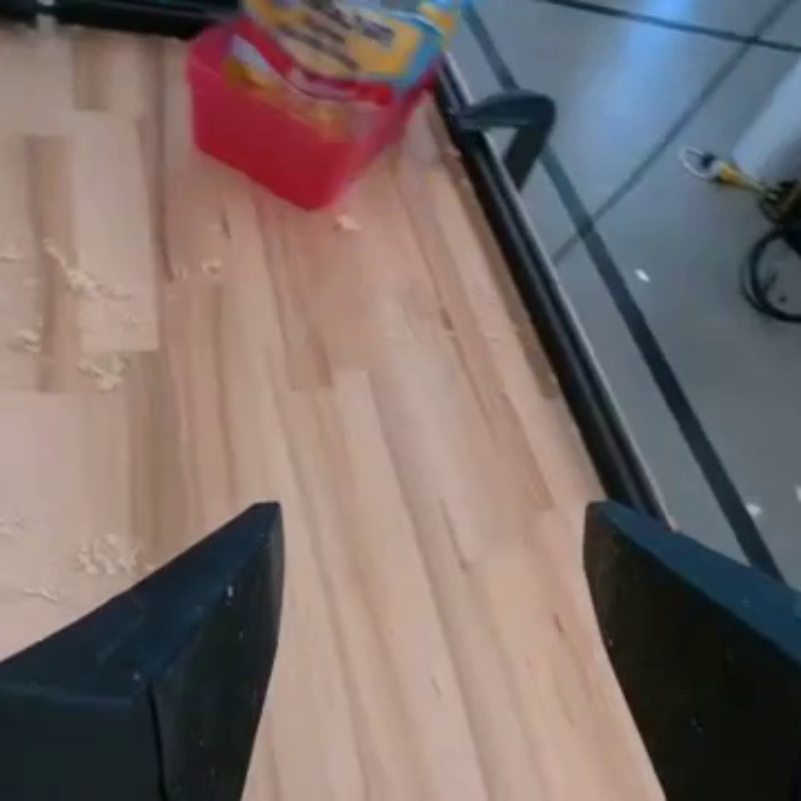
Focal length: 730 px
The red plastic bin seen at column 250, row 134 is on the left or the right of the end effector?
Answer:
Left.
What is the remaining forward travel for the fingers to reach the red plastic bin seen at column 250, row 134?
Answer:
Roughly 0.414 meters.
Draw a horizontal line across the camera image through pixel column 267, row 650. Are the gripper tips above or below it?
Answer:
Above.
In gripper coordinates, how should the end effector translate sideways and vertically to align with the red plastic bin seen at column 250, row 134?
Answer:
Left: 0.093 meters / up: 0.054 meters.
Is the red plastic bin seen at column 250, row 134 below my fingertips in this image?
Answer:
No.
